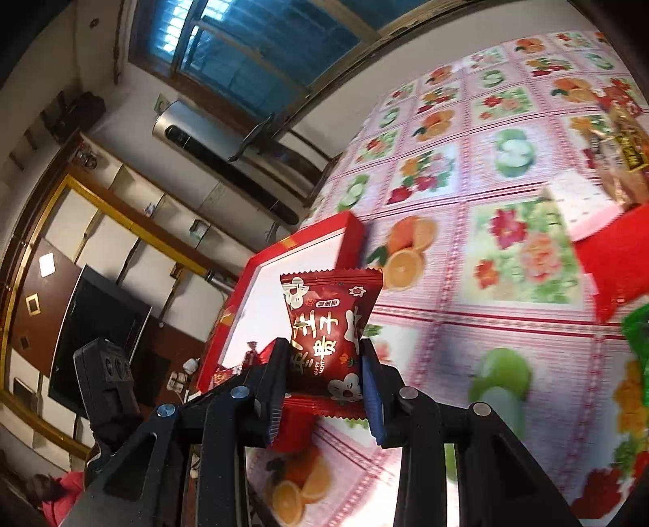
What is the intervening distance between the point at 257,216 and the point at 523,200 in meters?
2.21

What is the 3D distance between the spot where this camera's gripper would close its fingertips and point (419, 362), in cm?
8.1

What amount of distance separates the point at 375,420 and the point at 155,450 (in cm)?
7.1

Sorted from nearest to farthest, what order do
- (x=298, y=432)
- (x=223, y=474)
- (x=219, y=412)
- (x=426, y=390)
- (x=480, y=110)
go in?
1. (x=223, y=474)
2. (x=219, y=412)
3. (x=426, y=390)
4. (x=298, y=432)
5. (x=480, y=110)

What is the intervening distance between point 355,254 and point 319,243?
0.09 metres

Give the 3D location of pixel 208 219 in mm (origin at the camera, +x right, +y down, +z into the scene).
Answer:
(-906, -485, 1823)

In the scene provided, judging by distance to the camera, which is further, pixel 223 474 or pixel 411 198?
pixel 411 198

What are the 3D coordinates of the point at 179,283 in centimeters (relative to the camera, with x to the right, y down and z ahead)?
(-116.7, 2.8, 182.4)

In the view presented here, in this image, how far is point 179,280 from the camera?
1.82 meters

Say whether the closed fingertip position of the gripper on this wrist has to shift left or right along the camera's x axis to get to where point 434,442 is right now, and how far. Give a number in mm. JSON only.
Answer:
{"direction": "right", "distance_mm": 30}

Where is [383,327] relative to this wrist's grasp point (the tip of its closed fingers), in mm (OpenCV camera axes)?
(52, 5, 77)

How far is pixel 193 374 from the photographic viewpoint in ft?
5.91

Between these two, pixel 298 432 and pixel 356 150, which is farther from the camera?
pixel 356 150

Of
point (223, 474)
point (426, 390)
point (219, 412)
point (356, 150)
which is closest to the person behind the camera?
point (223, 474)

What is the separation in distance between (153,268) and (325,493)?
2.08 metres

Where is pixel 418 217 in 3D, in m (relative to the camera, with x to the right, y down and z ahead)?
(0.101, -0.065, 0.240)

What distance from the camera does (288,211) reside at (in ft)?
6.40

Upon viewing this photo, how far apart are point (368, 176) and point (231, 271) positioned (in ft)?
6.23

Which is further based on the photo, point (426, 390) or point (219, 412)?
point (426, 390)

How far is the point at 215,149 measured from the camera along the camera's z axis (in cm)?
156.2

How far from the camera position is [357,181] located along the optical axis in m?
0.38

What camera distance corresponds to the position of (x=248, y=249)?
2.03 m

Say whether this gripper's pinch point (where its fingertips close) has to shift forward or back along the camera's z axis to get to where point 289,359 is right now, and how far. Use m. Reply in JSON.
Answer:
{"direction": "back", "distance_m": 0.021}

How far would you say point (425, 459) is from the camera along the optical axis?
0.156ft

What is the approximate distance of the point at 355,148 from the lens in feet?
1.51

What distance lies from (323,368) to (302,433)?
0.409ft

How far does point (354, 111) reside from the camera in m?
1.26
